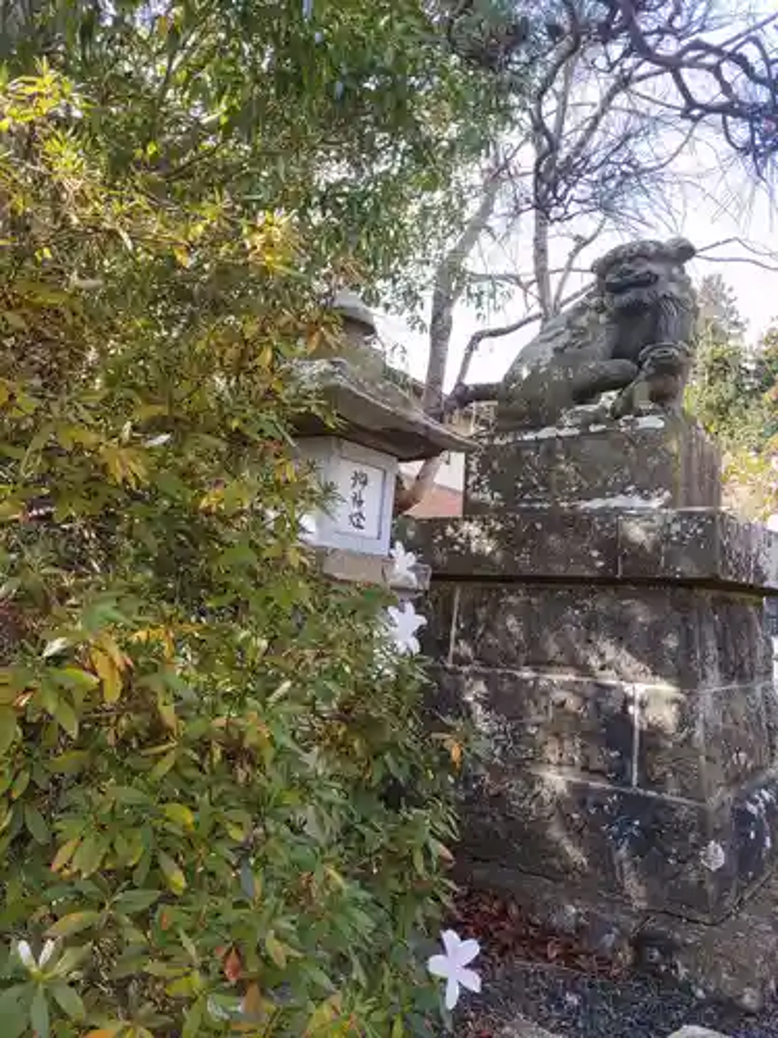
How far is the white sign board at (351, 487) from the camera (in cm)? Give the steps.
Endpoints: (342, 438), (342, 550)
Physical size ≈ 31.5 cm
Size in the image = 550 - 438 = 112 px
Focal length ≈ 780 px
Distance from the camera = focal length * physical size / size in the image = 780 * 31.5 / 112 = 219.4 cm
